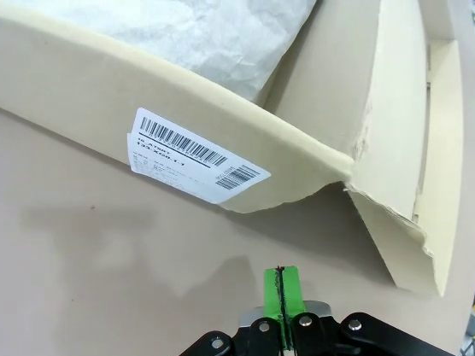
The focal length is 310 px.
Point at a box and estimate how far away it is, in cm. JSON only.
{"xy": [361, 110], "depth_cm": 9.9}
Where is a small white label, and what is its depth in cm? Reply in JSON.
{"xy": [166, 153], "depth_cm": 11.4}
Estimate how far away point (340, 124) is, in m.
0.11
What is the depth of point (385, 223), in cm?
10.2
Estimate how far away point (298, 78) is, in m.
0.18
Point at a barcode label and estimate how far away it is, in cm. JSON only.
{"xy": [161, 132], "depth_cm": 9.9}
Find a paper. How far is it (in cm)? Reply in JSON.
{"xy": [232, 43], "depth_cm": 13.4}
